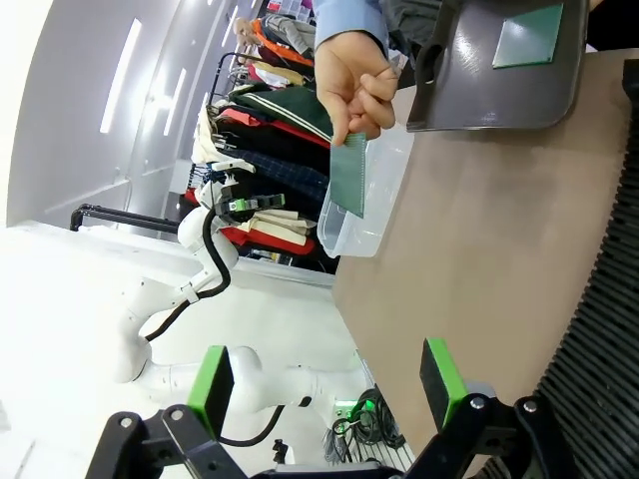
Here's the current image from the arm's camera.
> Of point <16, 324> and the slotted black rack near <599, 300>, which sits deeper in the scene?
point <16, 324>
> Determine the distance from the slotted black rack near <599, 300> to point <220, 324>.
roughly 1.96 m
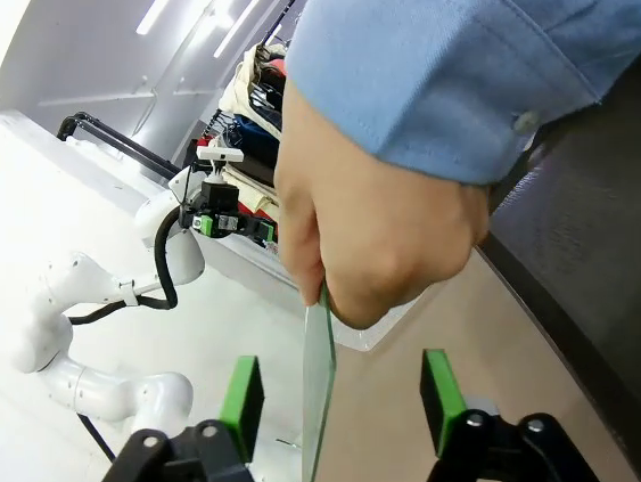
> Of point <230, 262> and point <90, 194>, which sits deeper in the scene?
point <230, 262>
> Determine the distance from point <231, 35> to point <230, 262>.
roughly 4.06 m
